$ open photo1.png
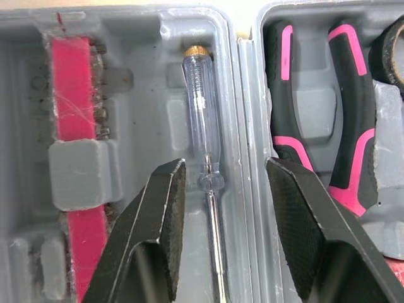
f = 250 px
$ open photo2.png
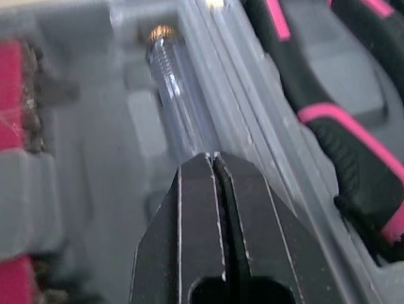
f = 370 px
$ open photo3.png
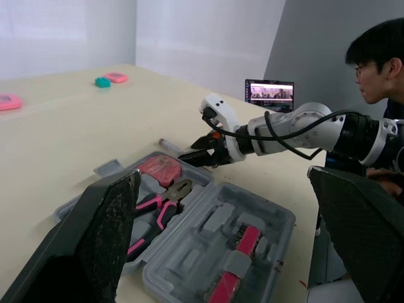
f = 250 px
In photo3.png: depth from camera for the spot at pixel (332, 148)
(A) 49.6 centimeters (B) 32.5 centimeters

(B)

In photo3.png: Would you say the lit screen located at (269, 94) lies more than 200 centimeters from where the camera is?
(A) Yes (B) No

(B)

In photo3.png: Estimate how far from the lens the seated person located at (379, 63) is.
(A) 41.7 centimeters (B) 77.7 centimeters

(B)

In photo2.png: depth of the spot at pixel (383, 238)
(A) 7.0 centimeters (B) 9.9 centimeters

(B)

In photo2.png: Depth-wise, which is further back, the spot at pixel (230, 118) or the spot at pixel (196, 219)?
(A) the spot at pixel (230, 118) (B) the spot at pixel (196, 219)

(A)

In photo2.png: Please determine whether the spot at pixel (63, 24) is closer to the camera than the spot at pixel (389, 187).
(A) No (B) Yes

(A)

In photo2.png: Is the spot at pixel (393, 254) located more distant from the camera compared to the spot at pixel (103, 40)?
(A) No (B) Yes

(A)

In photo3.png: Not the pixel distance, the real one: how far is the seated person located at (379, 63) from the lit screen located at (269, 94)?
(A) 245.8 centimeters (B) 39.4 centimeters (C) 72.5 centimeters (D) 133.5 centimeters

(B)

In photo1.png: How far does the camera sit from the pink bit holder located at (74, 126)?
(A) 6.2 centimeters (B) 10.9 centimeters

(B)

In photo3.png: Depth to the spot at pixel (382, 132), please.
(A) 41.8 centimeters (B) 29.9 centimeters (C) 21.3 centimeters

(B)

